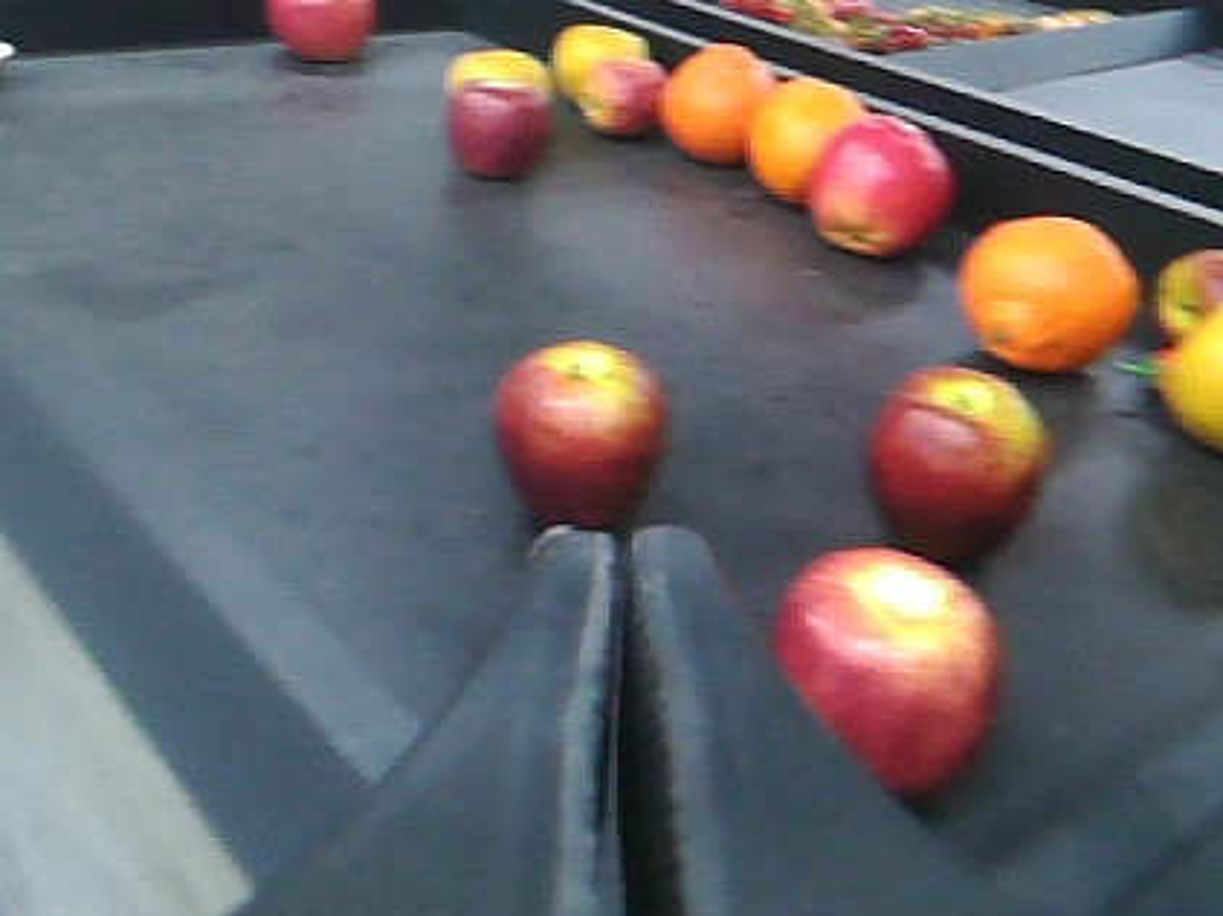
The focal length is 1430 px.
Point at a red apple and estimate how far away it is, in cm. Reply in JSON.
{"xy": [888, 642], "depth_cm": 47.6}
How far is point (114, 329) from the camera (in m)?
0.792
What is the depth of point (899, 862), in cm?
7.2
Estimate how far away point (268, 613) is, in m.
0.458
